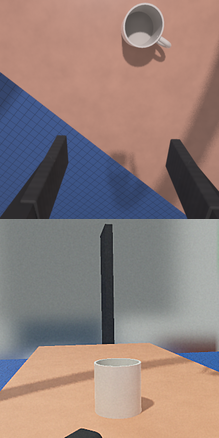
So how far away from us is point (185, 51) in this picture?
about 411 millimeters
Give me the depth of the mug at (144, 26).
about 389 millimeters
Give an estimate of the distance between point (136, 206) and the mug at (144, 26).
about 1472 millimeters
What's the z-distance of point (1, 205) from the camera?
about 1472 millimeters
